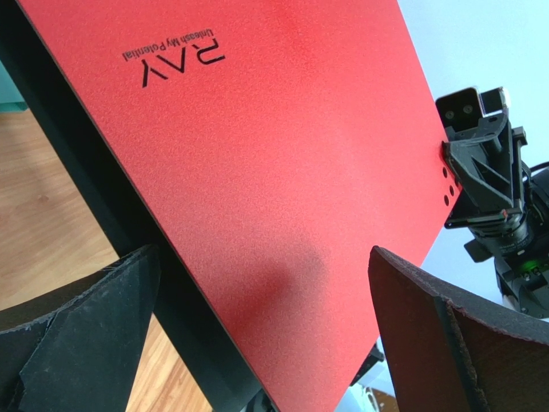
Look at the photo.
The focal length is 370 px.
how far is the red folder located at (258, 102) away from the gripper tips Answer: 6.0 cm
